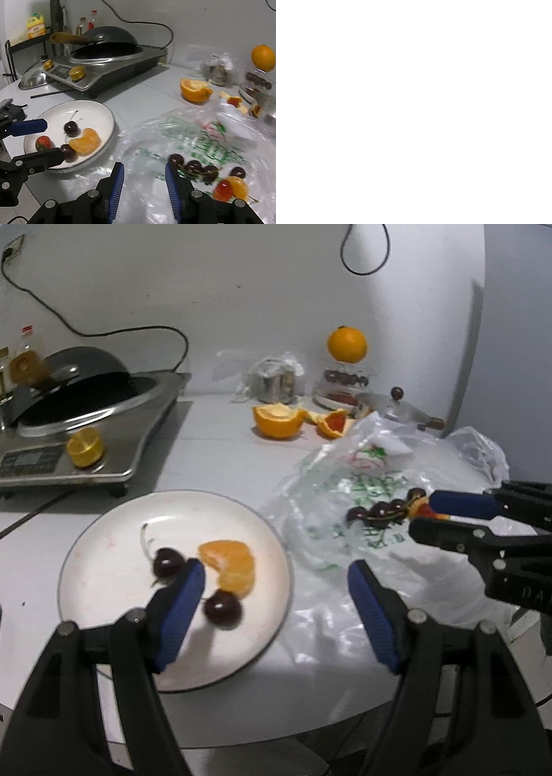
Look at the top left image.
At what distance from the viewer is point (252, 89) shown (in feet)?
1.279

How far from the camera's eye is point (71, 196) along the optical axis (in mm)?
167

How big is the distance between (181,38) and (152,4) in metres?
0.222

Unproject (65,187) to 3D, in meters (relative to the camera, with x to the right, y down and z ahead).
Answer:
(-0.111, 0.110, 0.178)

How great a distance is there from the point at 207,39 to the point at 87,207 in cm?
66.1

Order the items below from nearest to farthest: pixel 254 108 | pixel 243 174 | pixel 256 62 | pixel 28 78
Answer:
pixel 243 174 → pixel 254 108 → pixel 256 62 → pixel 28 78

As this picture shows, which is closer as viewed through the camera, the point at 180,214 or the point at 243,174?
the point at 180,214

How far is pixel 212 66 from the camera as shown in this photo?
1.548 feet

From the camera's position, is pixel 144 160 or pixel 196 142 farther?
pixel 196 142

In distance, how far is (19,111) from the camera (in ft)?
0.990

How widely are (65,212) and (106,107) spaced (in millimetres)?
238

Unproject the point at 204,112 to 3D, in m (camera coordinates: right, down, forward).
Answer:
(0.106, 0.000, 0.218)

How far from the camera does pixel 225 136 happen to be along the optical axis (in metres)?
0.207

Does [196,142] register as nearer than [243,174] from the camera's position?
No

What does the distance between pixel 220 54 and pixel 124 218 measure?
0.553 metres

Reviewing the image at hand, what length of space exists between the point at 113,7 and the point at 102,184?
0.860 meters

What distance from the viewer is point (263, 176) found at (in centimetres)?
15.5

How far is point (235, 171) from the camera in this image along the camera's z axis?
18.1 centimetres

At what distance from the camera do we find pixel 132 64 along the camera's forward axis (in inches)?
15.75

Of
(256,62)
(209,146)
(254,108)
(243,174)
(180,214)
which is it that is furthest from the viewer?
(256,62)

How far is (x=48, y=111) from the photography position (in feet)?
0.939

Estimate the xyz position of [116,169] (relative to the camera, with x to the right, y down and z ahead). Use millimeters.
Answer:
(-17, 43, 104)

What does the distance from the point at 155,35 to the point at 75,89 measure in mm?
451
